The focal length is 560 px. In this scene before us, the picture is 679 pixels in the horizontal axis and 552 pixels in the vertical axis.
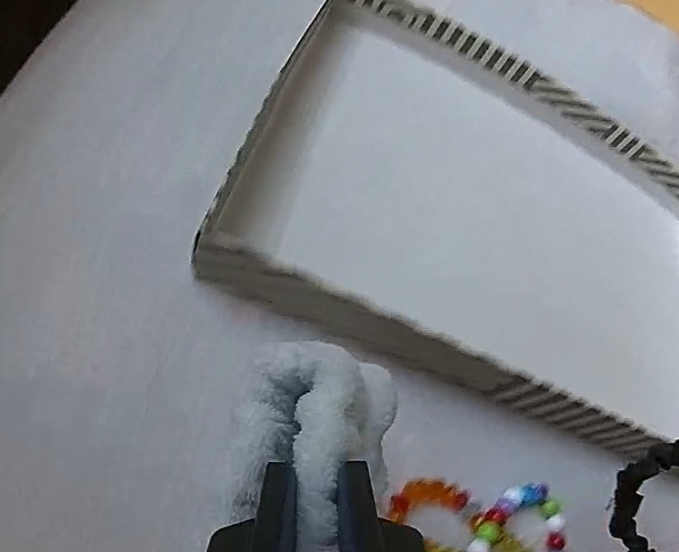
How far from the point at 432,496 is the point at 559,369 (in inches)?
4.31

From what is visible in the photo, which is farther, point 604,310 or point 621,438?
point 604,310

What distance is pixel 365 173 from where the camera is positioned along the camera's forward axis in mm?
296

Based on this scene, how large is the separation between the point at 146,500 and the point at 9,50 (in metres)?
0.400

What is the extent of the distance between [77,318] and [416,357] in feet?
0.479

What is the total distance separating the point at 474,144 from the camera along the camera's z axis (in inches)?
13.40

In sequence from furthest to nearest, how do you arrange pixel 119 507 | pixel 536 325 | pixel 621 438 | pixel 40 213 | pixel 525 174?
pixel 525 174, pixel 536 325, pixel 621 438, pixel 40 213, pixel 119 507

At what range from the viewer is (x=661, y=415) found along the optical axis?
0.987ft

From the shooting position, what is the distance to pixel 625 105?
40.5cm

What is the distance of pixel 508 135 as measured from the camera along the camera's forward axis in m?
0.358

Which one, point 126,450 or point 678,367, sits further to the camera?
point 678,367

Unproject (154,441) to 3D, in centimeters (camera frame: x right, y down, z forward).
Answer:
(-7.2, 6.3, 20.0)

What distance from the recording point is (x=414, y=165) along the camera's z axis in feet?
1.023

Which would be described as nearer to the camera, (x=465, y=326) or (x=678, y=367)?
(x=465, y=326)

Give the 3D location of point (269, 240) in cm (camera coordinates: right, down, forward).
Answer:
(-3.2, -1.7, 25.6)

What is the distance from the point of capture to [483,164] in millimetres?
335

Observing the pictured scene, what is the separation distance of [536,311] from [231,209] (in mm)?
172

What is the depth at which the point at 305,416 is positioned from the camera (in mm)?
124

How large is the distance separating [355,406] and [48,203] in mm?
179

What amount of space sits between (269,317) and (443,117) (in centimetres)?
18.3

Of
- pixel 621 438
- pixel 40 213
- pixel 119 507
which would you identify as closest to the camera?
pixel 119 507

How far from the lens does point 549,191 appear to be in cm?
34.8

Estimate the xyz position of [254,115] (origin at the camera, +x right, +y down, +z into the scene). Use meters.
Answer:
(-0.045, -0.087, 0.290)
